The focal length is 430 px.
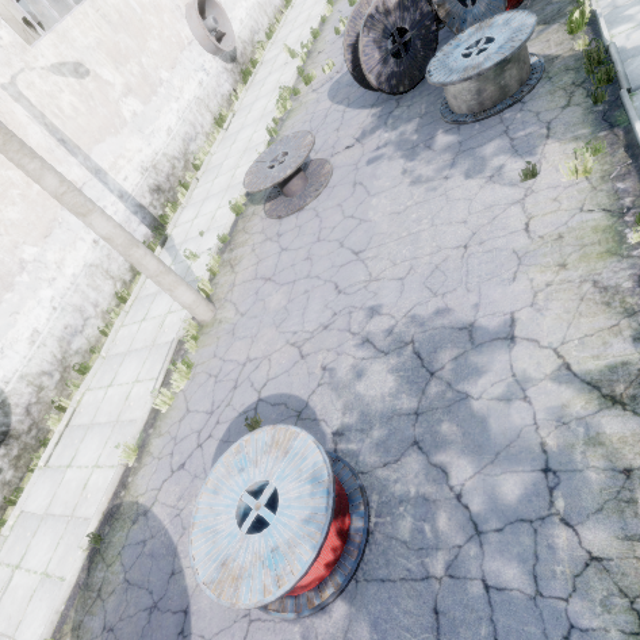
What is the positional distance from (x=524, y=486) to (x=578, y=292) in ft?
8.41

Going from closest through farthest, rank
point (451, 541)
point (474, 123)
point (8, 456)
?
point (451, 541), point (474, 123), point (8, 456)

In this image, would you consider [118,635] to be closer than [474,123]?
Yes

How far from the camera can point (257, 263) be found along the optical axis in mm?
10172

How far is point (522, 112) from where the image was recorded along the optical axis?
8.22 m

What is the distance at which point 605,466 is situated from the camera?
4117mm

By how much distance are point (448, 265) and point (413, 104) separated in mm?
5696

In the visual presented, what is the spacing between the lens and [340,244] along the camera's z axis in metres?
8.84

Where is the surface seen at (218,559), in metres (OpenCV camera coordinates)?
(-1.16, 2.74, 4.78)

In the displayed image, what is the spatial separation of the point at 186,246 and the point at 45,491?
7.24 metres

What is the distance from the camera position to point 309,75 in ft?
50.5

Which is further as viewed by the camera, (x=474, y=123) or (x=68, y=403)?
(x=68, y=403)

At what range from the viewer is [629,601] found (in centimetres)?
343

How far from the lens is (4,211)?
1098 centimetres

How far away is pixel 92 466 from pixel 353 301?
21.0ft

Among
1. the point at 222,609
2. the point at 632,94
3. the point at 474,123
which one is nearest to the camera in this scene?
the point at 222,609

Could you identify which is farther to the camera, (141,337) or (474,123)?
(141,337)

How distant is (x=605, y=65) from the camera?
7.26 m

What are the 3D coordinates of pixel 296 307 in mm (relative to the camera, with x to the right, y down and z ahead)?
(-432, -209, 8344)

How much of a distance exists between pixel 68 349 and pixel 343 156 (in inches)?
343

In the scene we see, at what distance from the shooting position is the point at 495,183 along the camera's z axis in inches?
293

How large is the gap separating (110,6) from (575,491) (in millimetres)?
18610

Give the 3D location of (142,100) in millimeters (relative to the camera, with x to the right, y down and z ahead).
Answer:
(-5986, -7363, 15361)
